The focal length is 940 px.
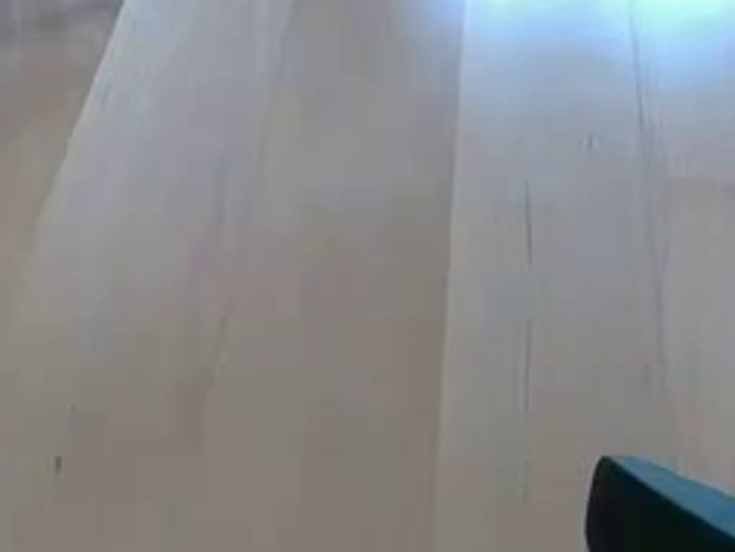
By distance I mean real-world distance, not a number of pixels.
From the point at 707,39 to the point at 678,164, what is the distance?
5.5 centimetres

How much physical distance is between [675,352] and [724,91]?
0.304ft

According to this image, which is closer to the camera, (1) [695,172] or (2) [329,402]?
(2) [329,402]

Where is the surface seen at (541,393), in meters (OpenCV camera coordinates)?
(0.035, 0.025, 0.206)

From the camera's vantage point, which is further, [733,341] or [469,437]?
[733,341]

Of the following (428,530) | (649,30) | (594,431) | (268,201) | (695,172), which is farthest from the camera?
(649,30)

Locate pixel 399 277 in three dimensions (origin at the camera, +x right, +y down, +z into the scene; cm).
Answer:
(0.6, 0.1, 21.7)

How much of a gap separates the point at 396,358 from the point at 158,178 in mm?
71

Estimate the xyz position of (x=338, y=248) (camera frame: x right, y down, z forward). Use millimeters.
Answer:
(-7, -6, 219)

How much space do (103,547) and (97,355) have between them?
0.042m

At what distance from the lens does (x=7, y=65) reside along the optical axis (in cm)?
23.4

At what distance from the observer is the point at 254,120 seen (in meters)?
0.239

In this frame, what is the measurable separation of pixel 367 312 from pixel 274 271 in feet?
0.073

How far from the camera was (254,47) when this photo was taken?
0.256 meters

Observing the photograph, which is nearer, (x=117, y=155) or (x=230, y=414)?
(x=230, y=414)

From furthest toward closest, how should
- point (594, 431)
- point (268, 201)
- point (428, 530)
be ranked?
point (268, 201) → point (594, 431) → point (428, 530)

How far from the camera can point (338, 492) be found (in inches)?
7.15

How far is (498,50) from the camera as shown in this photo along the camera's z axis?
0.895 ft

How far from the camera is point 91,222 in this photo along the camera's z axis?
0.685 feet

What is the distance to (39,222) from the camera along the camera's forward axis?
0.206m

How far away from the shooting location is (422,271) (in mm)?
219

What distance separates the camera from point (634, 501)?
101mm

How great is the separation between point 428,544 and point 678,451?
5.8cm
